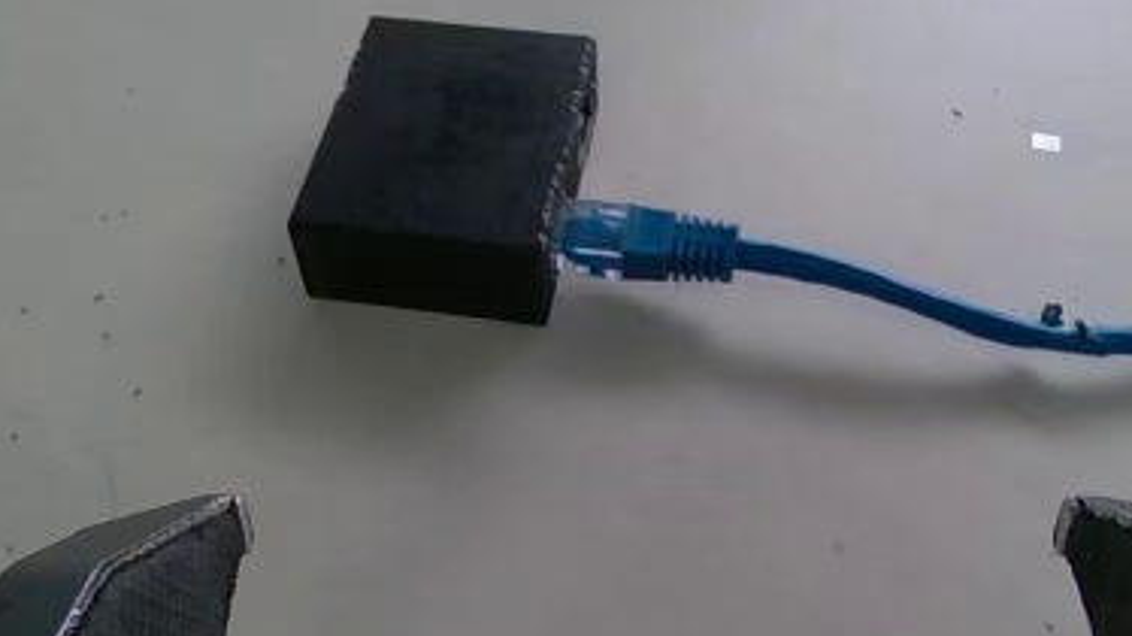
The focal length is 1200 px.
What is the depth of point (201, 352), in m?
0.211
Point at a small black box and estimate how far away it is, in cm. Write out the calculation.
Location: (452, 149)
Edge pixels: (318, 150), (576, 183)
Size in the image = sqrt((576 - 318)**2 + (183 - 150)**2) = 260 px
Actual size ~ 4.6 cm
Depth = focal length * actual size / size in the image = 1200 * 4.6 / 260 = 21.2 cm
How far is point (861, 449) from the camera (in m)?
0.198
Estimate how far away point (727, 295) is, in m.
0.218
